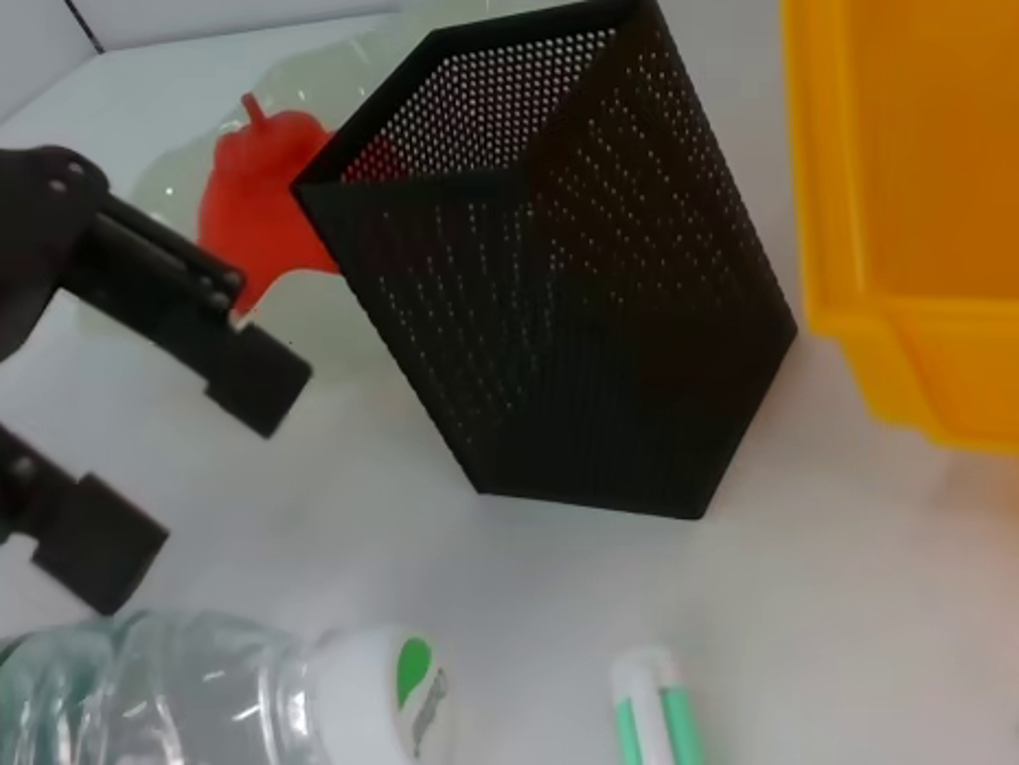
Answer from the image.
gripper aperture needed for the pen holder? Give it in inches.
3.9
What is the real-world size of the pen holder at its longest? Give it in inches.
5.5
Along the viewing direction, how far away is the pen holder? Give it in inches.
11.3
